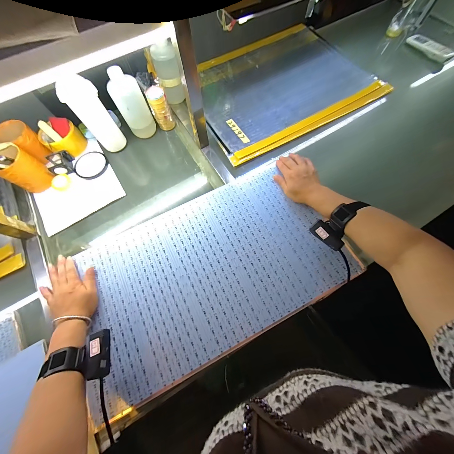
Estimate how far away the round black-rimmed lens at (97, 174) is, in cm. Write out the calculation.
Opposite edges: (73, 164), (109, 164)
Actual size ≈ 10.2 cm
Apparent size = 109 − 73 = 36 px
Focal length ≈ 190 px
Distance = focal length × actual size / apparent size = 190 × 10.2 / 36 = 53.8 cm
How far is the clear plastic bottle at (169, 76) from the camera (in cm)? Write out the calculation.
Opposite edges: (158, 41), (179, 104)
Actual size ≈ 19.0 cm
Apparent size = √((179 − 158)² + (104 − 41)²) = 66 px
Distance = focal length × actual size / apparent size = 190 × 19.0 / 66 = 54.7 cm
